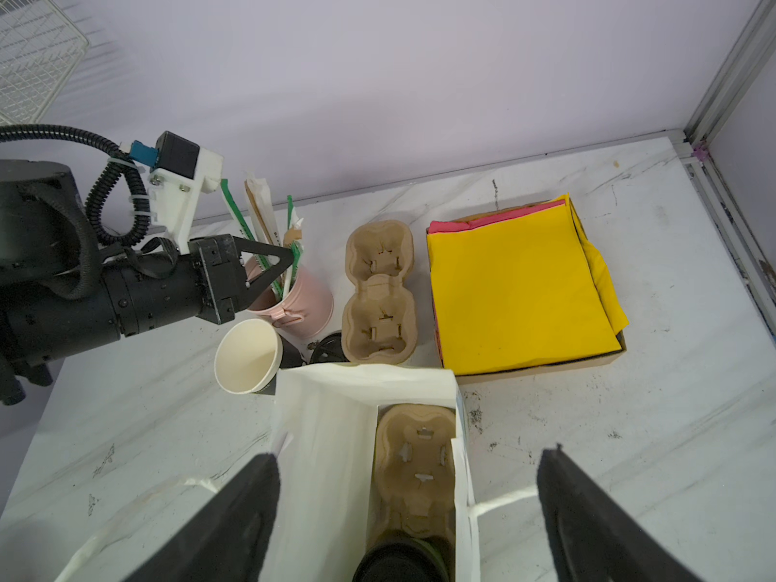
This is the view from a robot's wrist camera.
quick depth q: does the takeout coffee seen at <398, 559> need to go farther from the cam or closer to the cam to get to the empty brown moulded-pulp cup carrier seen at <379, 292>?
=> farther
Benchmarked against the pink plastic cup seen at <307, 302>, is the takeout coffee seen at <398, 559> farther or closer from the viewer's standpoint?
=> closer
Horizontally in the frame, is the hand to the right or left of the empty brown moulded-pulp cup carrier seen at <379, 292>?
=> right
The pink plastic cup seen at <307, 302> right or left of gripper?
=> left
